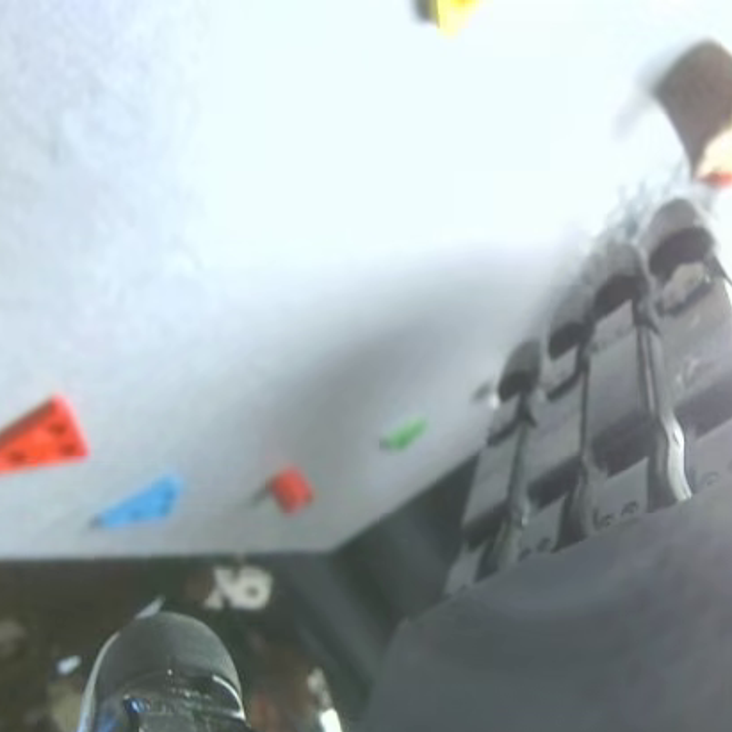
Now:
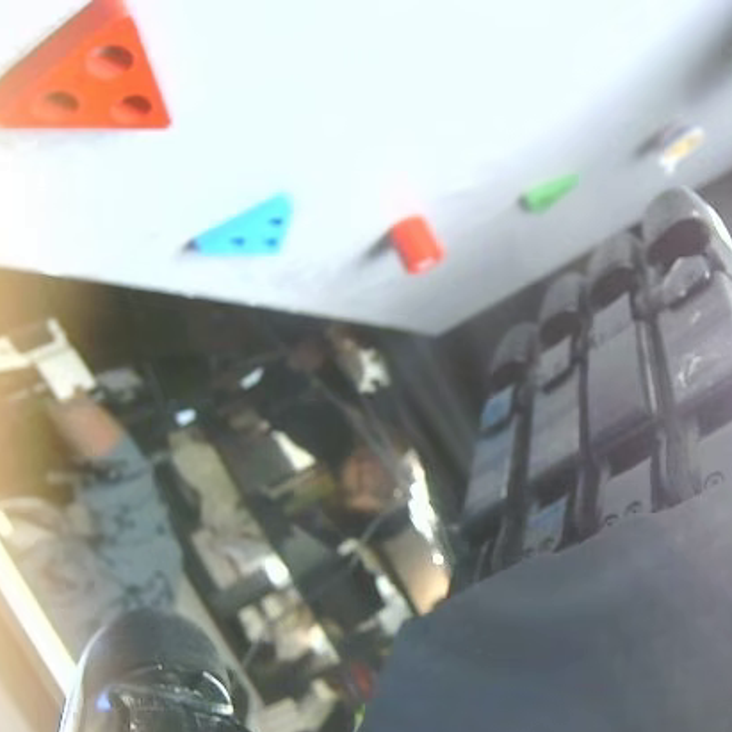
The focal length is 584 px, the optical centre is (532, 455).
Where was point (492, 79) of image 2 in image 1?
[334, 383]
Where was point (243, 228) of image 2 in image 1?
[139, 504]
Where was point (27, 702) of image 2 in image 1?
out of view
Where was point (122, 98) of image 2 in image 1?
[56, 449]
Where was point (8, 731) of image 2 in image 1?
out of view
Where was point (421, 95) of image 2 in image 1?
[279, 401]
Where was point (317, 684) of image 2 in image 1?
out of view
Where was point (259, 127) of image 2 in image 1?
[154, 441]
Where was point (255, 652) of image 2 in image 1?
out of view
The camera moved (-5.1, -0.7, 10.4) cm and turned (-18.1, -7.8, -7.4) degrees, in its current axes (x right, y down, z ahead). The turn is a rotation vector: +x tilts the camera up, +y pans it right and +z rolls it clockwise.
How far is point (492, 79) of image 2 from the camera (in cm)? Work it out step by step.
In image 1: (334, 383)
Lens distortion: small
With the camera's turn undone = (334, 383) rotated by (18.1, 7.8, 7.4) degrees = (428, 165)
Parallax in y = 165 - 79 = 86 px
Pixels from centre = 165 - 455 = -290 px
Depth = (focal length × move down - pixels from centre × move ahead) / parallax = (584 × (-0.7) - (-290) × 10.4) / 86 = (-408.8 - (-3016)) / 86 = 2607.2 / 86 = 30.3 cm
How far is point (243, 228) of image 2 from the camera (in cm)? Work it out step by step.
In image 1: (139, 504)
Lens distortion: small
With the camera's turn undone = (139, 504) rotated by (18.1, 7.8, 7.4) degrees = (243, 276)
Parallax in y = 276 - 228 = 48 px
Pixels from centre = 276 - 455 = -179 px
Depth = (focal length × move down - pixels from centre × move ahead) / parallax = (584 × (-0.7) - (-179) × 10.4) / 48 = (-408.8 - (-1861.6)) / 48 = 1452.8 / 48 = 30.3 cm
